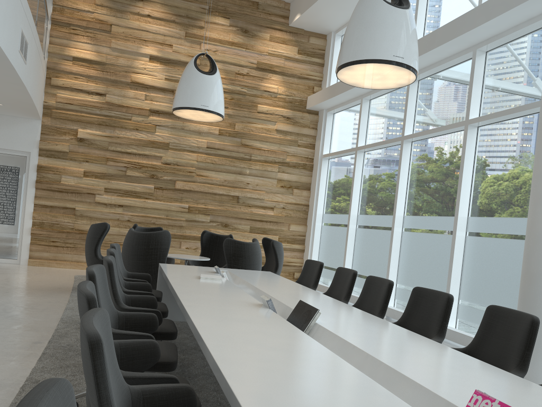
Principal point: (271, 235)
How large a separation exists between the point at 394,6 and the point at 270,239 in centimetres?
471

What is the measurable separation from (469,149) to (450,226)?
3.85 feet

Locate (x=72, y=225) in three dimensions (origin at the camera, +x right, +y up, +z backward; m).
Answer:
(-4.32, 0.23, -10.19)

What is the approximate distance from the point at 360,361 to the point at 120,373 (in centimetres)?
125

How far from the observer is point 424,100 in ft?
26.6

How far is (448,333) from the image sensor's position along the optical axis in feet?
21.3

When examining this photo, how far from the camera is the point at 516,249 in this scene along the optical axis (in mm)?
5981

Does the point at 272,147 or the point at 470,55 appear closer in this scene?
the point at 470,55

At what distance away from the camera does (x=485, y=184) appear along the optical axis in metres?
6.62

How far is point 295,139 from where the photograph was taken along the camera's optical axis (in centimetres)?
1135

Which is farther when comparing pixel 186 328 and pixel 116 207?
pixel 116 207

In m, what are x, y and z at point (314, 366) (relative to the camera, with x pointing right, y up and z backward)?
(0.20, -0.59, -2.14)

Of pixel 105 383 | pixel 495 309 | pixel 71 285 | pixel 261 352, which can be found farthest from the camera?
pixel 71 285

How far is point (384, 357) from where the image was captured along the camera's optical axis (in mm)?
2423

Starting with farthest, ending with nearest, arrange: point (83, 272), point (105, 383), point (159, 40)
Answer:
point (159, 40) → point (83, 272) → point (105, 383)

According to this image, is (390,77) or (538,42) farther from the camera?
(538,42)

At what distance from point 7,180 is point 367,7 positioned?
841 centimetres

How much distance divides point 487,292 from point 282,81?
7095 millimetres

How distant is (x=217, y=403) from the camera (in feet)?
11.4

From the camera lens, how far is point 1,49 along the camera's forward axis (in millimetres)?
5513

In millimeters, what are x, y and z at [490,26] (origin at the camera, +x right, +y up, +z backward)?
(2913, 2768, -6216)

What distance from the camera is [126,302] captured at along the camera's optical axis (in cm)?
407

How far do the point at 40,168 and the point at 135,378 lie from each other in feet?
30.1
